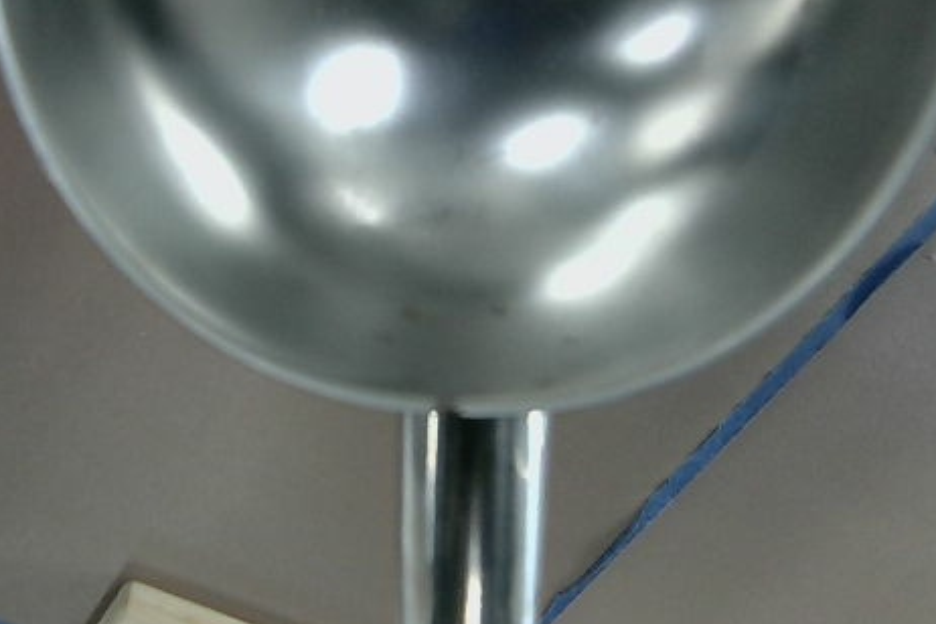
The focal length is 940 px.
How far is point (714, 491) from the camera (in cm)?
41.4
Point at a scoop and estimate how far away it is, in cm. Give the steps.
Position in the image: (479, 61)
Endpoints: (69, 202), (888, 202)
Span in the image = 888 − 69 = 819 px
True span ≈ 10.4 cm
Distance from the camera = focal length × true span ÷ span in the image = 940 × 10.4 ÷ 819 = 11.9 cm
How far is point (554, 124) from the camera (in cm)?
12.4
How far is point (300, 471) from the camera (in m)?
0.39
